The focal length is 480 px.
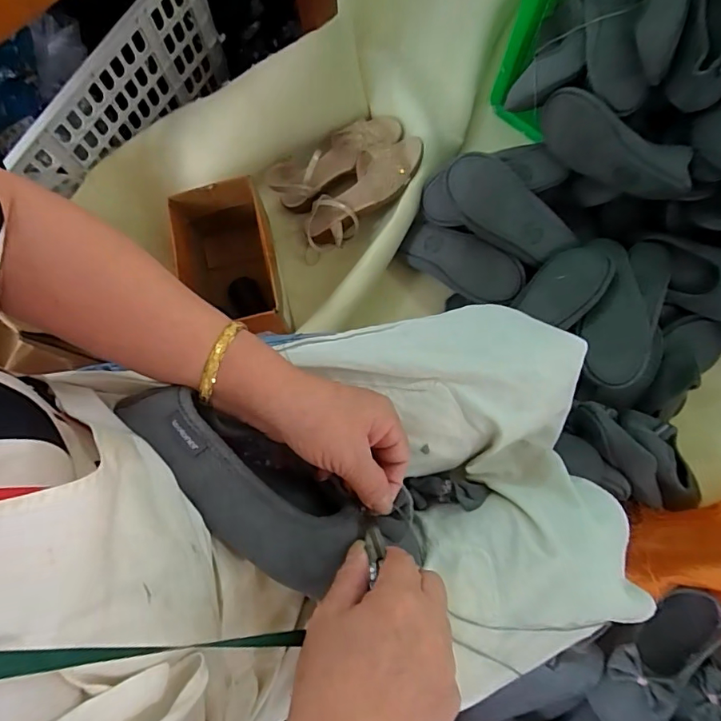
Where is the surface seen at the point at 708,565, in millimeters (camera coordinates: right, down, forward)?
(442, 260, 606)

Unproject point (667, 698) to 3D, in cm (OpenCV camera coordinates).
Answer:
(37.3, 40.9, 57.9)

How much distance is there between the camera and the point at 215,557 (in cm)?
32.3

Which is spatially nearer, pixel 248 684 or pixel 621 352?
pixel 248 684

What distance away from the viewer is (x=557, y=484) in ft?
1.381

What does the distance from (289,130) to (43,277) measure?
654 millimetres

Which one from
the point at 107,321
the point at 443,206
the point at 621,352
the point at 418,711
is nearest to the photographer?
the point at 418,711

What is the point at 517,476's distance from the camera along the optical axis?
447 millimetres

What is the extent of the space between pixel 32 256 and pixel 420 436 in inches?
11.44

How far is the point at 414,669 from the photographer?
0.799 ft

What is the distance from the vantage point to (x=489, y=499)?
1.372 feet

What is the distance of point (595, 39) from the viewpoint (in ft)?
2.212

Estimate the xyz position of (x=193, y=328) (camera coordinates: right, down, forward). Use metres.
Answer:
(-0.103, -0.020, 0.295)

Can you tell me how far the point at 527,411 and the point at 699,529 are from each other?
486mm

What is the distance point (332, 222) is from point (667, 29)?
52.9 cm

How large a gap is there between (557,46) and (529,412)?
1.974 feet

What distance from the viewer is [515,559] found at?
1.177 feet

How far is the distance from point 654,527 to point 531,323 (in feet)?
1.478

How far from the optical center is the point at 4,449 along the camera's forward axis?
0.605ft

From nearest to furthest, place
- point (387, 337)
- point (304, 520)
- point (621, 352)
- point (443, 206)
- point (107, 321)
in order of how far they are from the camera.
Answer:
1. point (107, 321)
2. point (304, 520)
3. point (387, 337)
4. point (621, 352)
5. point (443, 206)

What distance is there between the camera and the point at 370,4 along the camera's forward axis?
3.295ft

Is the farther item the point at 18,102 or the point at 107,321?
the point at 18,102

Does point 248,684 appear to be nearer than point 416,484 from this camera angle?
Yes
